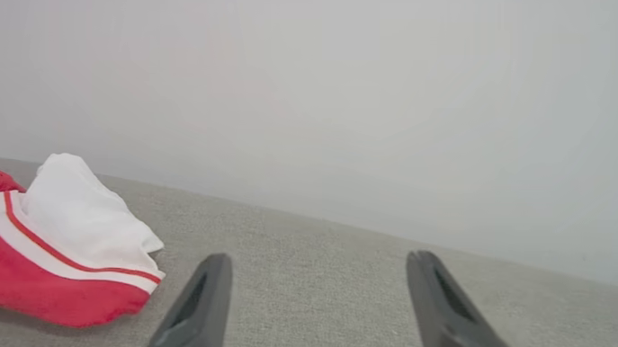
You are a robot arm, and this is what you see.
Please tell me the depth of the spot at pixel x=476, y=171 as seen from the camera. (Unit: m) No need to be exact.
Estimated at 0.62 m.
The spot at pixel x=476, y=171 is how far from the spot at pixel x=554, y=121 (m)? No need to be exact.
It's about 0.12 m.
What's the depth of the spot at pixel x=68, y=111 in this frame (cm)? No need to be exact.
I'd say 55 cm.
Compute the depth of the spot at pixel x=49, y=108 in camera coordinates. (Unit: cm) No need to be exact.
Somewhere near 55 cm.
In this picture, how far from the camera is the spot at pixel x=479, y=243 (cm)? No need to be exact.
Looks like 67 cm.
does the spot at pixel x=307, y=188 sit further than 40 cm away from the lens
Yes.
